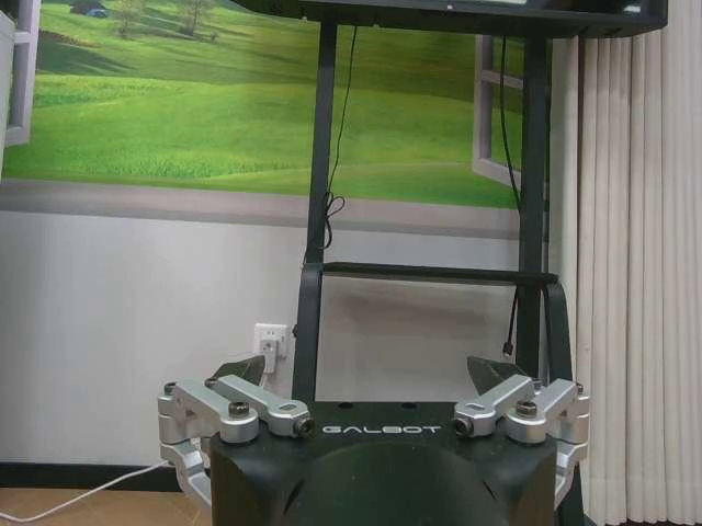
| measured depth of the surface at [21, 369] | 107.3 centimetres |
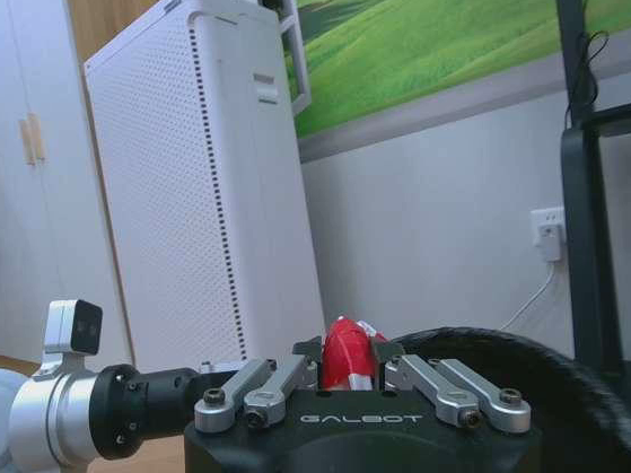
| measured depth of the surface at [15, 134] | 170.2 centimetres |
